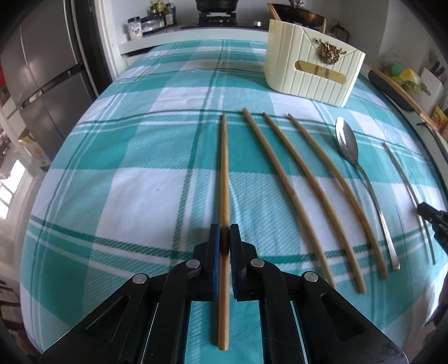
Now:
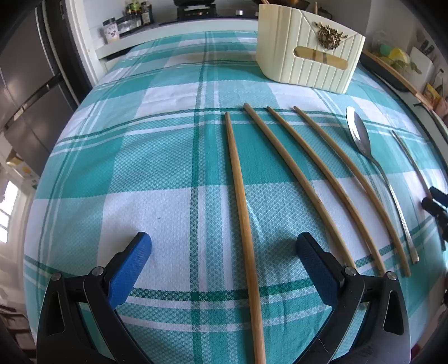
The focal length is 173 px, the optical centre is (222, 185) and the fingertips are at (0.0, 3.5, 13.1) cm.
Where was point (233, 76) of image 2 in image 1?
[240, 84]
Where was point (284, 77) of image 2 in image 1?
[285, 88]
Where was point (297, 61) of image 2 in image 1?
[297, 74]
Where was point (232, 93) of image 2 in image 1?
[235, 98]
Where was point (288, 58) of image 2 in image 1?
[289, 70]
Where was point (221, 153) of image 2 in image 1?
[215, 146]
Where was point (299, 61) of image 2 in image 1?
[299, 74]
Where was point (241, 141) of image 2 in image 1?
[234, 138]
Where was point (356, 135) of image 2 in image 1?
[344, 142]
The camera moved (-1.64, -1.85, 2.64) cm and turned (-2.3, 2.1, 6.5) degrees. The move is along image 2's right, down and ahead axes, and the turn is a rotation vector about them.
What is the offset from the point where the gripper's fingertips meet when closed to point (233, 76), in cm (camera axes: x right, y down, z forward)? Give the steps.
Same point in image 1: (240, 84)
Lens distortion: too large to triangulate
Depth: about 22.0 cm
Right of the camera: about 1.7 cm
Down from the camera: about -16.3 cm
Offset = (right, down, depth) - fingertips = (1.7, -16.3, 22.0) - (0.0, 3.5, 13.1) = (1.7, -19.8, 8.9) cm
If I closed now, would that point be between the fingertips? no
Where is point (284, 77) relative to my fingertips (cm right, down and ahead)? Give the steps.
Same point in image 1: (285, 88)
Lens distortion: too large to triangulate
Depth: about 20.4 cm
Right of the camera: about 9.0 cm
Down from the camera: about -15.6 cm
Offset = (right, down, depth) - fingertips = (9.0, -15.6, 20.4) - (0.0, 3.5, 13.1) = (9.0, -19.1, 7.3) cm
If I closed now, would that point be between the fingertips? no
